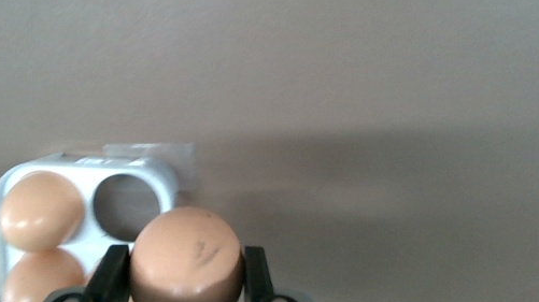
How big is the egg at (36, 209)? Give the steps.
Physical span: about 4.0 cm
Endpoints: (13, 187), (66, 239)
Span in pixels = sqrt((66 - 13)^2 + (239 - 187)^2) = 74 px
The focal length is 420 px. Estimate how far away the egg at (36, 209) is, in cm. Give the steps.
Depth = focal length * physical span / span in pixels = 420 * 4.0 / 74 = 22.7 cm
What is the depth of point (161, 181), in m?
0.24
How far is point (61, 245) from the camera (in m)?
0.24
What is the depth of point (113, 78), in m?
0.26
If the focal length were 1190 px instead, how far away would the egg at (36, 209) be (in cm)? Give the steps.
Depth = focal length * physical span / span in pixels = 1190 * 4.0 / 74 = 64.3 cm
